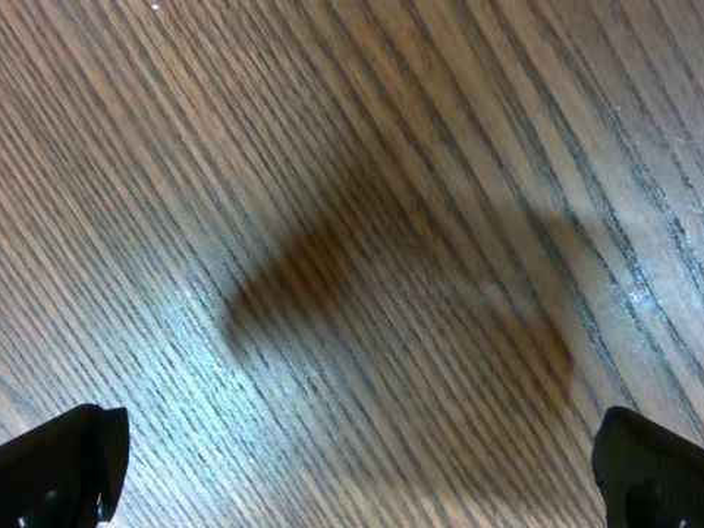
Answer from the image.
In this image, the depth of the spot at pixel (596, 211) is roughly ten centimetres.
Comparing how far the spot at pixel (41, 411) and the spot at pixel (351, 295) are from the camera, the farther is the spot at pixel (41, 411).
From where the picture was taken, the spot at pixel (282, 187) is about eleven centimetres away.
Relative to the camera, the spot at pixel (52, 475) sits at a depth of eight centimetres.
